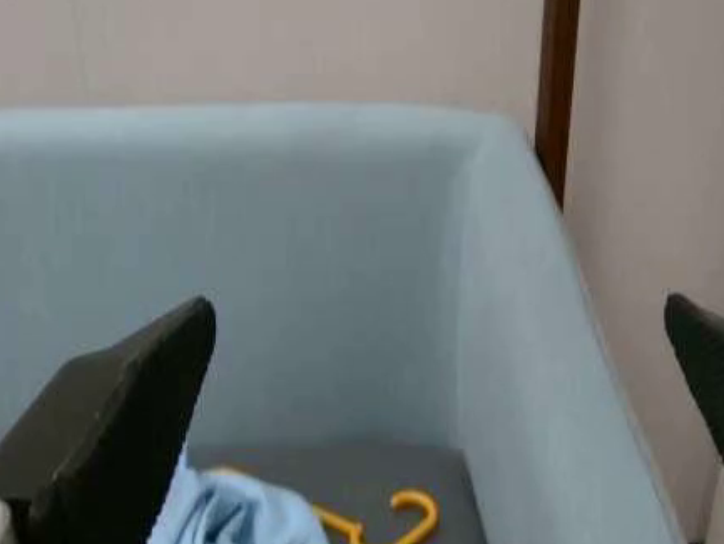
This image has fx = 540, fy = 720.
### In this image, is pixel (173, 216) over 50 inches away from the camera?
no

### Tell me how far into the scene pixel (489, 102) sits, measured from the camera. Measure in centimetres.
approx. 85.3 centimetres

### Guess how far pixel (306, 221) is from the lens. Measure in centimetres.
approx. 75.1 centimetres

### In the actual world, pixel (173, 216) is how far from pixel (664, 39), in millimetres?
approx. 755 millimetres

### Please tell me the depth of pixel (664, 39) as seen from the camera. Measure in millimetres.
approx. 824 millimetres

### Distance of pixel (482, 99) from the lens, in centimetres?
approx. 85.2 centimetres

